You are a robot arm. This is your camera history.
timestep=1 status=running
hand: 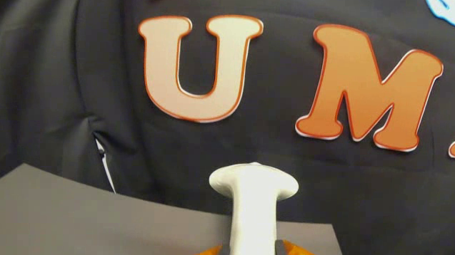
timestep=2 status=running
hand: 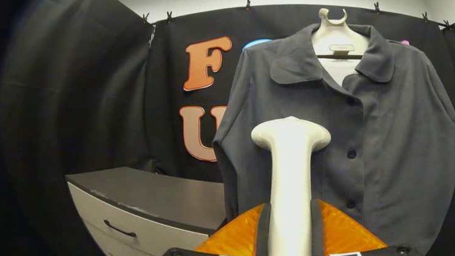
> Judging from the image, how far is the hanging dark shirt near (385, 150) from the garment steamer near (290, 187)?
My estimate is 250 millimetres.
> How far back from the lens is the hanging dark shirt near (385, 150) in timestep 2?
Looks like 263 millimetres.
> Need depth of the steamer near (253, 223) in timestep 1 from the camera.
Depth: 134 millimetres.
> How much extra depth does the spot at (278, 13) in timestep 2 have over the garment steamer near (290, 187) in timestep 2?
The spot at (278, 13) in timestep 2 is farther by 896 millimetres.
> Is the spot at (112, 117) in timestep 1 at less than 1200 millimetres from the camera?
Yes
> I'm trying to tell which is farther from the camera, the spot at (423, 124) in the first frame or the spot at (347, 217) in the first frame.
It's the spot at (347, 217) in the first frame.
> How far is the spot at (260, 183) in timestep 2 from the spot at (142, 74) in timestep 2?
It's about 1227 millimetres.
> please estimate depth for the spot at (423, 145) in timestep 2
I'd estimate 233 millimetres.
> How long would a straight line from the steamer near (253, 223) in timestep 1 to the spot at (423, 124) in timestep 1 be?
That's roughly 656 millimetres.
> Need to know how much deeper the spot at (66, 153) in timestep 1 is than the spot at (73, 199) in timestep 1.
425 millimetres farther.
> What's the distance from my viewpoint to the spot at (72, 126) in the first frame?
685 millimetres or so.
